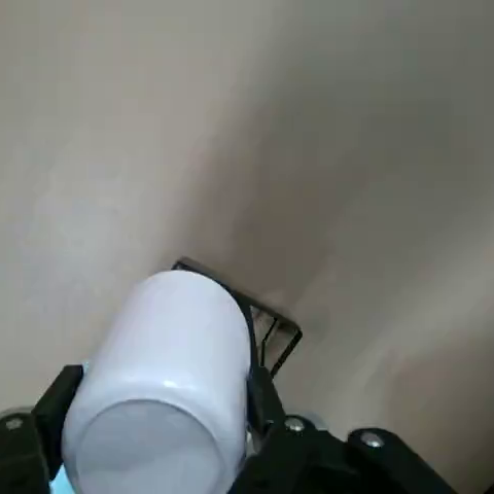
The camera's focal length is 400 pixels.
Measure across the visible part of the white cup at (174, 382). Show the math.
Real span ≈ 5.5 cm
Edge pixels: (82, 382), (245, 382)
Apparent span = 245 − 82 = 163 px
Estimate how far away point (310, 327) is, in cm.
37.1
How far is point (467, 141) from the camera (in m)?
0.329
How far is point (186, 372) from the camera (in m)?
0.123
